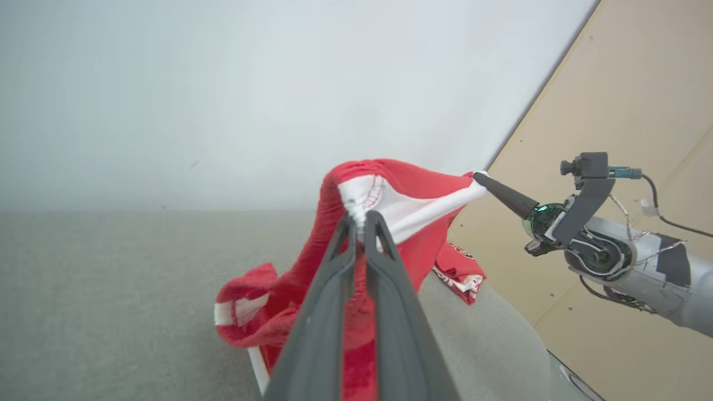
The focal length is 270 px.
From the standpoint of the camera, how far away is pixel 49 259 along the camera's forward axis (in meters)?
0.22

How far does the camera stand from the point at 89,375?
17.0cm

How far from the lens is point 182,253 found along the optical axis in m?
0.30

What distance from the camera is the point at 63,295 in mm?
203

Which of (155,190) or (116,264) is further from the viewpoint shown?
(155,190)

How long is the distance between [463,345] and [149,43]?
0.61 metres

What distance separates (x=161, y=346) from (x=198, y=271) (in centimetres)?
8.9

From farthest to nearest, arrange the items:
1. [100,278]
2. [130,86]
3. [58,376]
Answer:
1. [130,86]
2. [100,278]
3. [58,376]

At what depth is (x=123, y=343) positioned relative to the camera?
19.6 cm

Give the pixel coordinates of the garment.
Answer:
(423, 201)

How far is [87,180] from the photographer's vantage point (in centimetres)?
38.9

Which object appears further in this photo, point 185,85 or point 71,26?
point 185,85

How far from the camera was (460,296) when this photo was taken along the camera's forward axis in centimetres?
50.4

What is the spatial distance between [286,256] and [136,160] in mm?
288

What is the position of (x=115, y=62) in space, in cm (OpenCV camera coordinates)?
(-30.8, -17.0, 33.7)

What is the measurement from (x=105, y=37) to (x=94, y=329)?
0.34 metres

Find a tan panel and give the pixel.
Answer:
[641,83]

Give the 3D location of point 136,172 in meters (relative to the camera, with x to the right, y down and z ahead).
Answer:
(-0.347, -0.034, 0.427)

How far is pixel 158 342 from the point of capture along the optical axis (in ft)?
0.68
